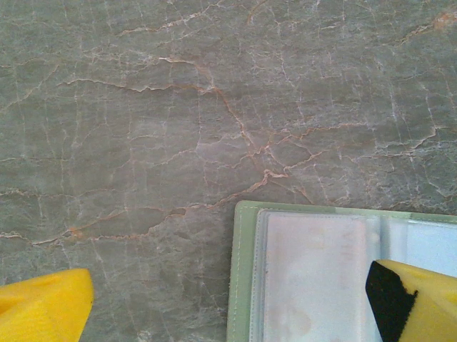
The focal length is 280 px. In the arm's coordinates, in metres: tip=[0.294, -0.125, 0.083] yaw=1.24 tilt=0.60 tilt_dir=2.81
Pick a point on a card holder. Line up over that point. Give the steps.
Card holder: pixel (314, 271)
Where the gripper would land: (229, 250)
Offset right in the image: about 0.047 m
Offset up in the image: about -0.010 m
Image right, in the arm's axes = (cos(yaw), sin(yaw)) = (cos(1.24), sin(1.24)) = (0.325, 0.946)
Image up, in the arm's axes = (-sin(yaw), cos(yaw)) = (-0.946, 0.325)
Move = offset right * image right + offset up * image up = 0.047 * (0.325, 0.946) + (-0.010) * (-0.946, 0.325) = (0.025, 0.041) m
Goal = tip + move = (0.294, -0.125) + (0.025, 0.041) = (0.319, -0.084) m
Distance to move = sqrt(0.025^2 + 0.041^2) = 0.048 m
Lined up already (within 0.02 m)? 0.048 >= 0.02, so no
